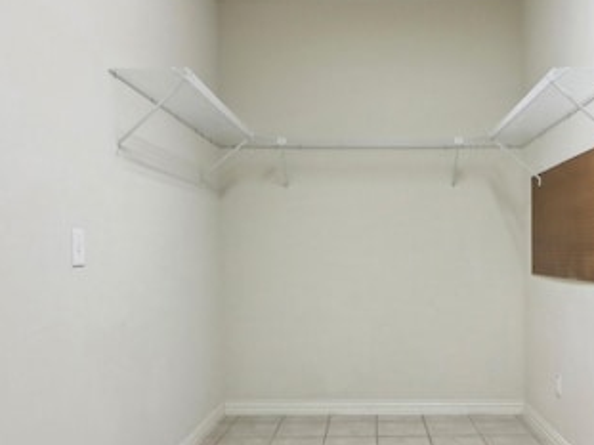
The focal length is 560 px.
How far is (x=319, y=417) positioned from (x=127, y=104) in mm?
2240

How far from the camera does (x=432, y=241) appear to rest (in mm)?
3616

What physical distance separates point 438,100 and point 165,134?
1786 millimetres

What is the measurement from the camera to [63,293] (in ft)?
6.28

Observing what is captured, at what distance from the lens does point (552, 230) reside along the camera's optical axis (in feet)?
9.49

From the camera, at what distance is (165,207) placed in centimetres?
286

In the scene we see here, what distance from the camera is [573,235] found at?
2.58 m

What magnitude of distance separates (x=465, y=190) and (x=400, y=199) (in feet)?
1.41

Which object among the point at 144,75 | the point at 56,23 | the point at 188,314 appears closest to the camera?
the point at 56,23

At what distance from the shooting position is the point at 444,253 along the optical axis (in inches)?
142

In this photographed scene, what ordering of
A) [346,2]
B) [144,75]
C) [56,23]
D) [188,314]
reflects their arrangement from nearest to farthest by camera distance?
[56,23]
[144,75]
[188,314]
[346,2]

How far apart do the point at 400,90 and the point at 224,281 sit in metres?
1.70

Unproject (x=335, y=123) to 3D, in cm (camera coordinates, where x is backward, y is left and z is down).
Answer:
(-374, -27, -64)

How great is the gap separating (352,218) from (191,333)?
1251 mm

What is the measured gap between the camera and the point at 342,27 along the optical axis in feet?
12.4

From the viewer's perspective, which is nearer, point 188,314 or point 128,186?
point 128,186

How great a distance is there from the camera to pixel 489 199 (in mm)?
3577

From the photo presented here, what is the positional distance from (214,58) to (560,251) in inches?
96.6

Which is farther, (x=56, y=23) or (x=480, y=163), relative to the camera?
(x=480, y=163)

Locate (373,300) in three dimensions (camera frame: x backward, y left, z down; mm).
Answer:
(-3646, -514, 519)

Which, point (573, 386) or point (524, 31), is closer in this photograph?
point (573, 386)

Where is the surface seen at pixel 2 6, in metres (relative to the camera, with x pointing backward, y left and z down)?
(-1.67, 0.76, -0.56)

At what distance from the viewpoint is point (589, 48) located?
2.45 m
